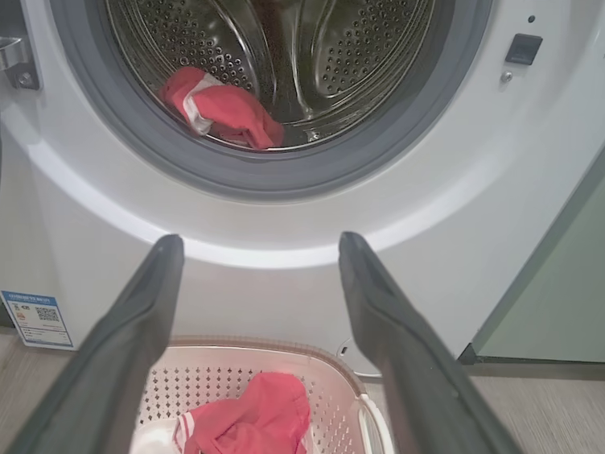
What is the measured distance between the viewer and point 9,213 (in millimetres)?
391

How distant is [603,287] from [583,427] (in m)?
0.27

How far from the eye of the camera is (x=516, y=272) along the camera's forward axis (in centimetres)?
45.9

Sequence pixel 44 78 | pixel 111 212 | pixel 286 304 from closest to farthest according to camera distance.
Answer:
pixel 44 78
pixel 111 212
pixel 286 304

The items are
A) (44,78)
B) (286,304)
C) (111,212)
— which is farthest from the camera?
(286,304)

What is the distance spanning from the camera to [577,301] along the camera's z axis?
517mm

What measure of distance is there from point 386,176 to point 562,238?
0.22 metres

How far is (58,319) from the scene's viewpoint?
50.2 cm

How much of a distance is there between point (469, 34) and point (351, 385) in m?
0.36

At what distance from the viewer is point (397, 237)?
0.42 metres

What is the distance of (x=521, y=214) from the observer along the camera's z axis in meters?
0.41

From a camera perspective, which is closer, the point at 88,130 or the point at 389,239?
the point at 88,130

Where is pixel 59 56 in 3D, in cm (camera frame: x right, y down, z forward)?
(-20.4, -14.4, 31.2)

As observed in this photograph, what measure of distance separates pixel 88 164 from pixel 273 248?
0.692 feet

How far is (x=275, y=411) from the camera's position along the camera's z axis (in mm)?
464

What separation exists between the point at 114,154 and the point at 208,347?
9.50 inches

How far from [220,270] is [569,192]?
14.22 inches

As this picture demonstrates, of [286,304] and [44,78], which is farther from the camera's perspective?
[286,304]

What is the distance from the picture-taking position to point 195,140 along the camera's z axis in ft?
1.32

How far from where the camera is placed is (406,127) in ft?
1.19

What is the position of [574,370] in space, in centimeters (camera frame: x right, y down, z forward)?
(47.6, 25.2, 71.1)

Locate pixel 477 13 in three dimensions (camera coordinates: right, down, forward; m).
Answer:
(0.133, -0.163, 0.305)
